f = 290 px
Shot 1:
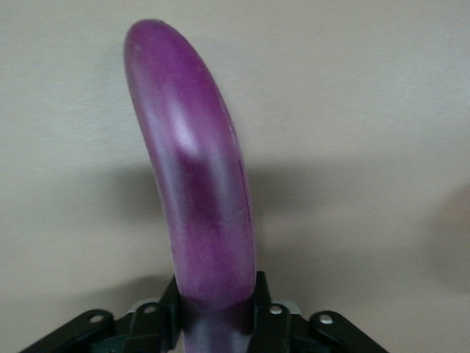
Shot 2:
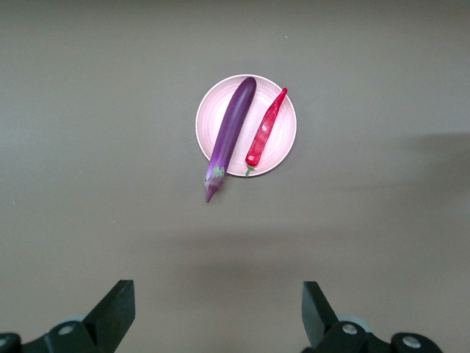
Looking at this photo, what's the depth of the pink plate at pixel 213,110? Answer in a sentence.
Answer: The distance between the lens and the pink plate at pixel 213,110 is 0.567 meters.
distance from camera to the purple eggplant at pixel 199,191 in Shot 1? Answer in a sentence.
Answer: The depth of the purple eggplant at pixel 199,191 in Shot 1 is 0.109 meters.
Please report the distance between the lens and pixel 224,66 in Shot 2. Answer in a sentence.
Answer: Along the camera's viewing axis, pixel 224,66 in Shot 2 is 0.572 meters out.
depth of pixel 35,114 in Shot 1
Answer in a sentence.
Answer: Pixel 35,114 in Shot 1 is at a depth of 0.134 meters.
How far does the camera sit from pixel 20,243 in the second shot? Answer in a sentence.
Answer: The range from the camera to pixel 20,243 in the second shot is 0.610 meters.
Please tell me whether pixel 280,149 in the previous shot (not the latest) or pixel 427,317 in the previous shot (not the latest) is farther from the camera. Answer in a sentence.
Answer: Comparing pixel 427,317 in the previous shot (not the latest) and pixel 280,149 in the previous shot (not the latest), the more distant object is pixel 427,317 in the previous shot (not the latest).
